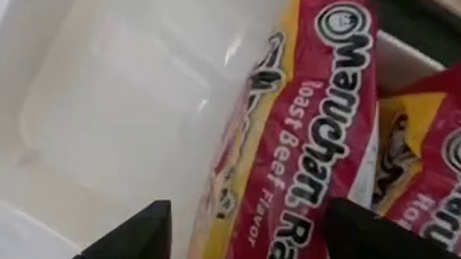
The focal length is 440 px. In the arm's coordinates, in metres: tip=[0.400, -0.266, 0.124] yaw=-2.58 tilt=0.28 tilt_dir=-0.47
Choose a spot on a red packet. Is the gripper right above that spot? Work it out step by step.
Red packet: pixel (291, 220)
Spot straight below the gripper: (247, 215)
Offset right in the image: about 0.012 m
Offset up in the image: about 0.000 m
Image right, in the arm's axes = (cos(yaw), sin(yaw)) = (cos(-2.58), sin(-2.58)) = (-0.846, -0.533)
Image up, in the arm's axes = (-sin(yaw), cos(yaw)) = (0.533, -0.846)
Move = offset right * image right + offset up * image up = 0.012 * (-0.846, -0.533) + 0.000 * (0.533, -0.846) = (-0.010, -0.006) m
Goal = tip + move = (0.400, -0.266) + (-0.010, -0.006) = (0.390, -0.272) m
Distance to move = sqrt((-0.010)^2 + (-0.006)^2) = 0.012 m
Lined up (within 0.02 m)? 0.012 < 0.02, so yes
